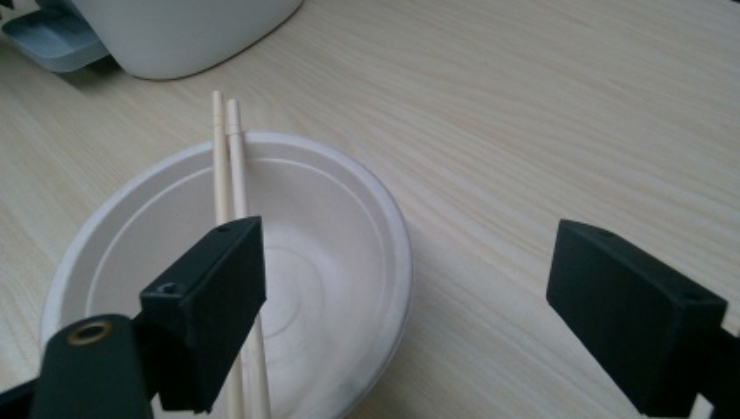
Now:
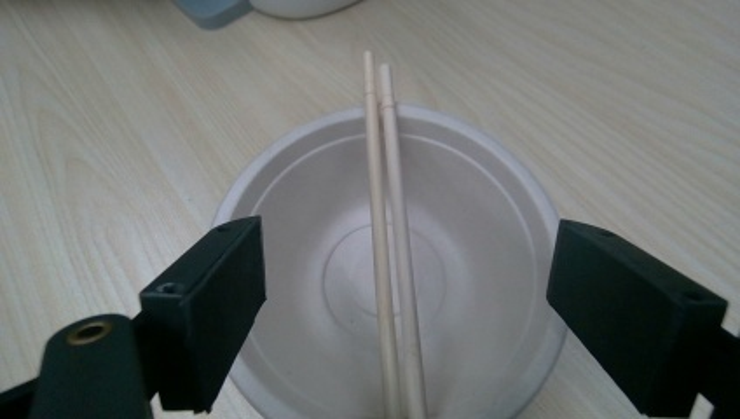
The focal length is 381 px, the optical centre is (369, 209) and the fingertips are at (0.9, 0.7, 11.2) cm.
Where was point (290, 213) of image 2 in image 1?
[151, 254]
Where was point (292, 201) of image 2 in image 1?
[152, 241]
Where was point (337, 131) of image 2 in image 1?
[195, 164]
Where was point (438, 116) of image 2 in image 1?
[285, 136]
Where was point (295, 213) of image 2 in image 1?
[158, 253]
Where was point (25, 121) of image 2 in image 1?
out of view
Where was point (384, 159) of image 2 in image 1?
[231, 183]
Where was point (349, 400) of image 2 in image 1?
out of view
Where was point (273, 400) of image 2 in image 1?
out of view
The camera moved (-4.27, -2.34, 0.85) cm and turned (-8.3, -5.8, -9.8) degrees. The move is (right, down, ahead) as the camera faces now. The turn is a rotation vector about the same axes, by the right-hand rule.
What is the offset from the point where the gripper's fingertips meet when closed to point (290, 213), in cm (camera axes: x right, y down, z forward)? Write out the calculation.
In image 1: (151, 254)
Lens distortion: small
Without the rotation = (151, 254) rotated by (8.3, 5.8, 9.8) degrees = (200, 165)
Disparity in x = 200 − 290 = -90 px
Pixels from centre = 200 − 369 = -169 px
Depth = (focal length × move right − pixels from centre × move ahead) / disparity = (381 × (-4.27) − (-169) × 0.85) / (-90) = (-1626.87 − (-143.65)) / (-90) = -1483.22 / (-90) = 16.5 cm
Right of the camera = (x − centre x) × depth / focal length = (290 − 369) × 16.5 / 381 = -3.4 cm
Down from the camera = (y − centre y) × depth / focal length = (213 − 209) × 16.5 / 381 = 0.2 cm
Offset = (right, down, depth) − fingertips = (-3.4, 0.2, 16.5) − (0.9, 0.7, 11.2) = (-4.3, -0.5, 5.3) cm
Would the fingertips close on that exact spot? no
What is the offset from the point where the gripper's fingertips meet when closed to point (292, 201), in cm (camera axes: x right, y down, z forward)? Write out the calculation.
In image 1: (152, 241)
Lens distortion: small
Without the rotation = (152, 241) rotated by (8.3, 5.8, 9.8) degrees = (202, 153)
Disparity in x = 202 − 292 = -90 px
Pixels from centre = 202 − 369 = -167 px
Depth = (focal length × move right − pixels from centre × move ahead) / disparity = (381 × (-4.27) − (-167) × 0.85) / (-90) = (-1626.87 − (-141.95)) / (-90) = -1484.92 / (-90) = 16.5 cm
Right of the camera = (x − centre x) × depth / focal length = (292 − 369) × 16.5 / 381 = -3.3 cm
Down from the camera = (y − centre y) × depth / focal length = (201 − 209) × 16.5 / 381 = -0.3 cm
Offset = (right, down, depth) − fingertips = (-3.3, -0.3, 16.5) − (0.9, 0.7, 11.2) = (-4.2, -1.0, 5.3) cm
Would the fingertips close on that exact spot? no
